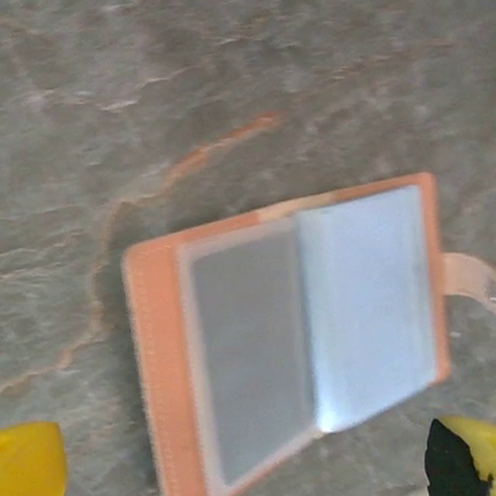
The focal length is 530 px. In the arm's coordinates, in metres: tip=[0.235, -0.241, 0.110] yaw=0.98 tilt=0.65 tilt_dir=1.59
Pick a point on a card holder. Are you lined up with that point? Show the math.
Card holder: pixel (283, 357)
Where the gripper would land, going straight down: (89, 330)
Offset right in the picture ≈ 0.071 m
Offset up in the picture ≈ -0.018 m
Picture right, in the arm's axes = (cos(yaw), sin(yaw)) = (cos(0.98), sin(0.98)) = (0.557, 0.830)
Picture up, in the arm's axes = (-sin(yaw), cos(yaw)) = (-0.830, 0.557)
Move = offset right · picture right + offset up · picture up = 0.071 · (0.557, 0.830) + (-0.018) · (-0.830, 0.557) = (0.054, 0.049) m
Goal = tip + move = (0.235, -0.241) + (0.054, 0.049) = (0.289, -0.192) m
Distance to move = √(0.054² + 0.049²) = 0.073 m
Lined up (within 0.02 m)? 0.073 ≥ 0.02, so no
